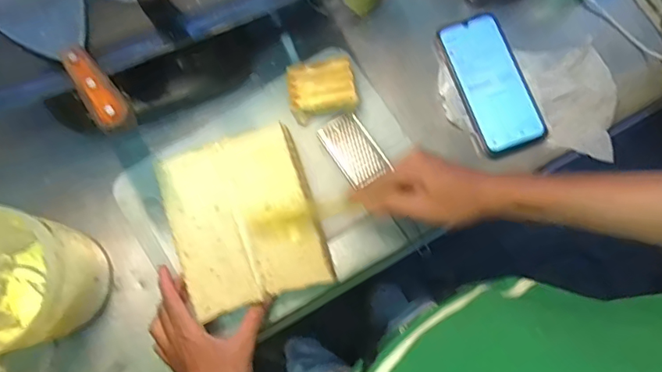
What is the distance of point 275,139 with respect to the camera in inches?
21.92

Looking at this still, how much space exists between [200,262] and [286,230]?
0.315 ft

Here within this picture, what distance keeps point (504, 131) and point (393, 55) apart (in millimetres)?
163

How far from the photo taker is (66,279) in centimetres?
45.5

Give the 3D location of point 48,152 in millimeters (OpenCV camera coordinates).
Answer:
(-322, -38, 576)

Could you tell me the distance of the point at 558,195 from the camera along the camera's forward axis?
1.414 ft

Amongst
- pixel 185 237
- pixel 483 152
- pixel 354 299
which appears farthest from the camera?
pixel 354 299

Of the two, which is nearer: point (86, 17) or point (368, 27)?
point (86, 17)

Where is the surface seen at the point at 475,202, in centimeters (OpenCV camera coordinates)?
(13.2, 1.5, 46.1)

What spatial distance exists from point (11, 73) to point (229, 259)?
0.874 ft

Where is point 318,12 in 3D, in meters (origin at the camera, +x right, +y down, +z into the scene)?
(-0.015, -0.214, 0.625)

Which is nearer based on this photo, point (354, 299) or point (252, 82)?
point (252, 82)

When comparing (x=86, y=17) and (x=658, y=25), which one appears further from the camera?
(x=658, y=25)

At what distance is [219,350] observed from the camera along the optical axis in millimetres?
495

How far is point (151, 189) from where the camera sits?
587mm

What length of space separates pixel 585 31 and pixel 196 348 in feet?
1.938

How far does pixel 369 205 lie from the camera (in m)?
0.500

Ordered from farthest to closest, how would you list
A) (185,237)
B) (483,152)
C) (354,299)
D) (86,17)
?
(354,299)
(483,152)
(185,237)
(86,17)

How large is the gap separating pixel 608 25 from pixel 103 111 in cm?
59.8

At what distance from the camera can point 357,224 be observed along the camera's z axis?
58.2cm

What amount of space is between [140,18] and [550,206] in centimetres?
41.2

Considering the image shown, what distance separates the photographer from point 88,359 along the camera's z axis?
0.550m

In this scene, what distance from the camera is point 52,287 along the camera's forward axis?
1.441 feet
